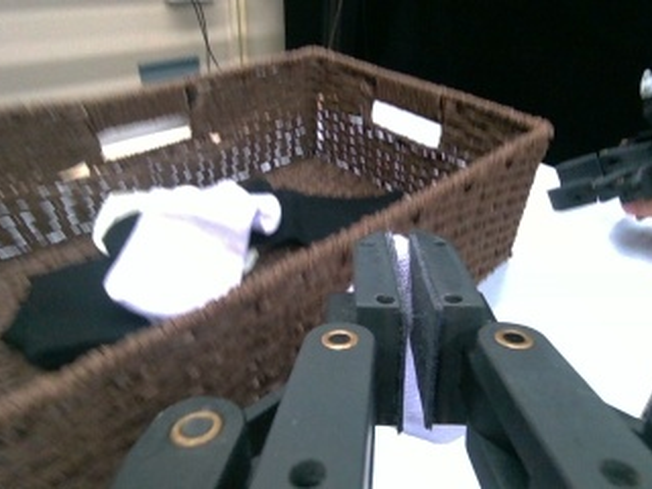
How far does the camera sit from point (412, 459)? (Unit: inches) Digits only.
9.1
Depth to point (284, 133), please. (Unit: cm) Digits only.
47.4
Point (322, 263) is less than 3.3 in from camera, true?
nope
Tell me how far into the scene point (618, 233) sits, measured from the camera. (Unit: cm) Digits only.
41.5
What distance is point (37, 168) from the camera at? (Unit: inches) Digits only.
13.2
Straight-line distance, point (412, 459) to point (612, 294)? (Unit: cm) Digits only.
23.0
